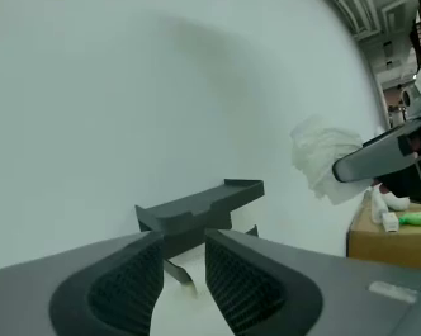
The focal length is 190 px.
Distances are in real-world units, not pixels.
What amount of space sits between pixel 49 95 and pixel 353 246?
124.6cm

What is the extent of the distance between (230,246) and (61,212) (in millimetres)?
224

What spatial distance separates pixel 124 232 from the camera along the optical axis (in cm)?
25.2

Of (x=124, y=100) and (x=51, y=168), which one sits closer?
(x=51, y=168)

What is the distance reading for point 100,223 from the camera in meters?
0.231

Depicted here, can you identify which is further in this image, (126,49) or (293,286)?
(126,49)

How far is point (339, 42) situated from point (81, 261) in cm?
201.8

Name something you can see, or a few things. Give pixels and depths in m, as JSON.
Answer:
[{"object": "black holder", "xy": [200, 207], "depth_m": 0.244}]

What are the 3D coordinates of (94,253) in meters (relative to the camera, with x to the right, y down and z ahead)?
(-0.052, 0.041, 0.077)

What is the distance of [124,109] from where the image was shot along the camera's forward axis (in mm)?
252

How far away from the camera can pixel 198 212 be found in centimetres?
22.8

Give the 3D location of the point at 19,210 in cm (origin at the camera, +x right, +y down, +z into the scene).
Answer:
(-22.6, 6.2, 16.8)

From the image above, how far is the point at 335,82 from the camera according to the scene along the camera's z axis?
3.037ft

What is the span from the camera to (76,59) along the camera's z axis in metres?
0.204

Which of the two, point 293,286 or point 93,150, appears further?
point 93,150

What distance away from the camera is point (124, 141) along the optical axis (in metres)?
0.252

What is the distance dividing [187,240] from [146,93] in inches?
9.85

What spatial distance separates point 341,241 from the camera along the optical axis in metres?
0.814
